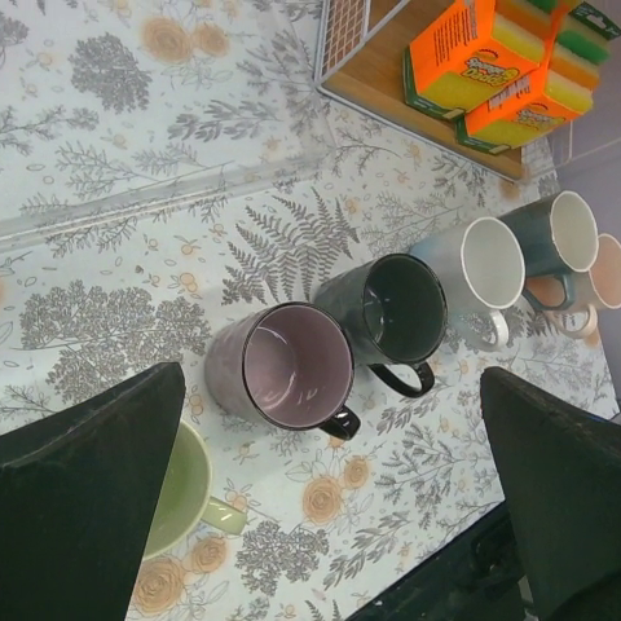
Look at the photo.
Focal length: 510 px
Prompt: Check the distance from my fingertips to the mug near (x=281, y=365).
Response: 277 mm, roughly.

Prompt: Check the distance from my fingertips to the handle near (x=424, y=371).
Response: 290 mm, roughly.

